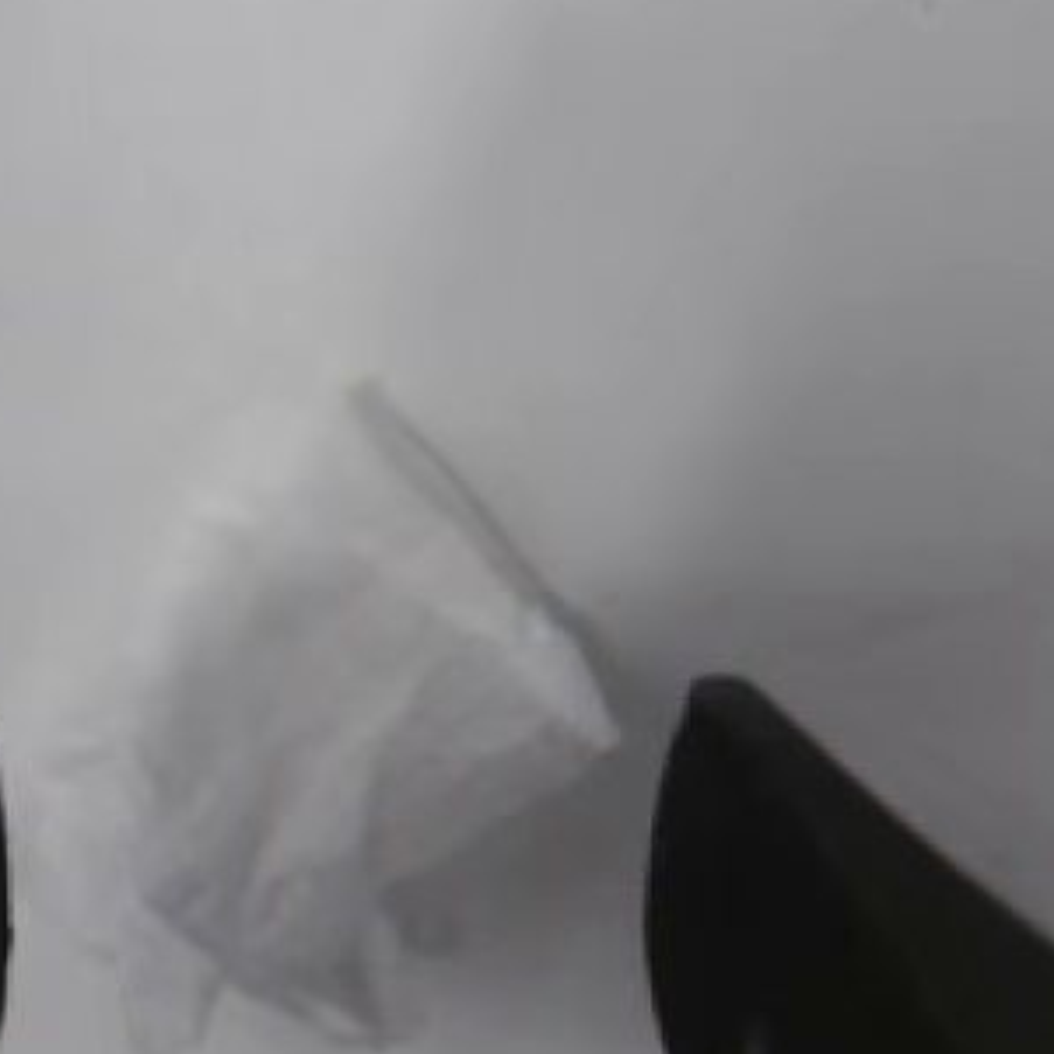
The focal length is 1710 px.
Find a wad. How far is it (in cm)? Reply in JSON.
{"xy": [323, 726], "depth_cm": 18.3}
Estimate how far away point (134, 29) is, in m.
0.17
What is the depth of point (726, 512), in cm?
17.3
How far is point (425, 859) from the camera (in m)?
0.19
